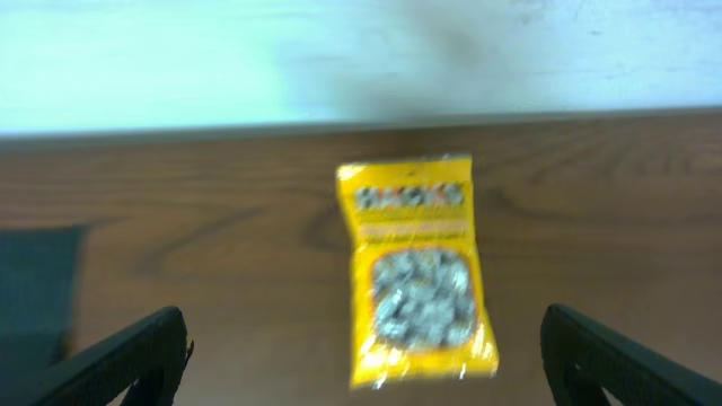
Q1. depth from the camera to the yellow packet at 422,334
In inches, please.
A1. Approx. 10.6 inches

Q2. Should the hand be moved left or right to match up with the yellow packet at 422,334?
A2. Right

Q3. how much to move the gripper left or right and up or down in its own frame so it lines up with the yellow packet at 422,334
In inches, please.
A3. Right: 1.9 inches / down: 5.1 inches

